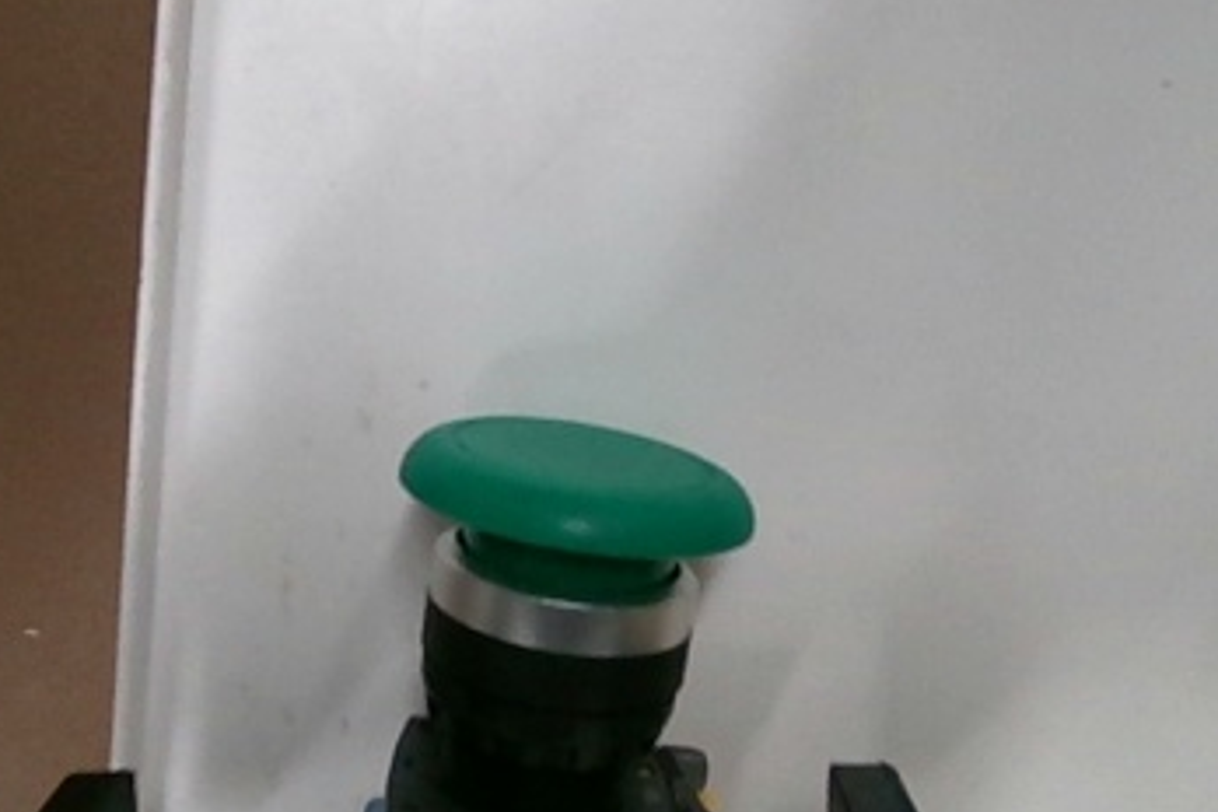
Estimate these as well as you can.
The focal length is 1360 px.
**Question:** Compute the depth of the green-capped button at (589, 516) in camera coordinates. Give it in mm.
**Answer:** 135 millimeters.

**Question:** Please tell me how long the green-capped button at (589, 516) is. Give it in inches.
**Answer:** 1.4 inches.

